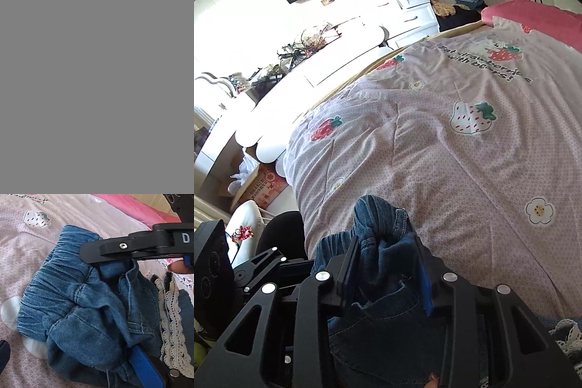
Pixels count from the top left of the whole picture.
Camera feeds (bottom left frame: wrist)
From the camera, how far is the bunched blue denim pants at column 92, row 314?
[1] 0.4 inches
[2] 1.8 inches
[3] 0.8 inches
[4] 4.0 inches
[4]
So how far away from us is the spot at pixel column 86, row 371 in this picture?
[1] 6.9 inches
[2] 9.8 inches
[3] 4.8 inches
[3]
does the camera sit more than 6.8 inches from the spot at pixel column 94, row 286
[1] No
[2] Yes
[1]
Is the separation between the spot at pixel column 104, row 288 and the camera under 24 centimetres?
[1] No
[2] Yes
[2]
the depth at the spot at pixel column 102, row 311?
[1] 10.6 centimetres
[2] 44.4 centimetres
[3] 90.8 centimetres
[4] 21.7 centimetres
[1]
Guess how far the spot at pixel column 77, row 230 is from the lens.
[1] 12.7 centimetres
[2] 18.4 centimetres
[1]
